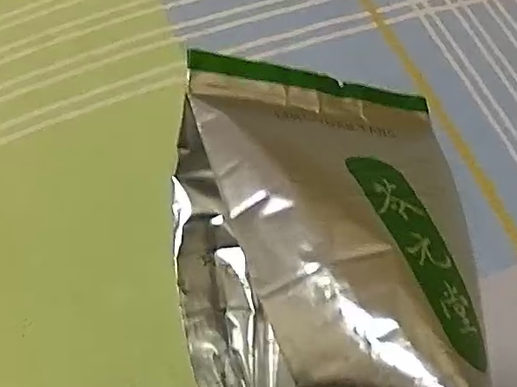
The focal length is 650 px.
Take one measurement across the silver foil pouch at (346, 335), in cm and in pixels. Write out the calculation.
Physical size: about 6.2 cm
Edge pixels: (187, 340), (482, 332)
Apparent size = sqrt((482 - 187)^2 + (340 - 332)^2) = 295 px
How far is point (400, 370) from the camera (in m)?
0.120
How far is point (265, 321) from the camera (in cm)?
12.6
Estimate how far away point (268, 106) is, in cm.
14.4
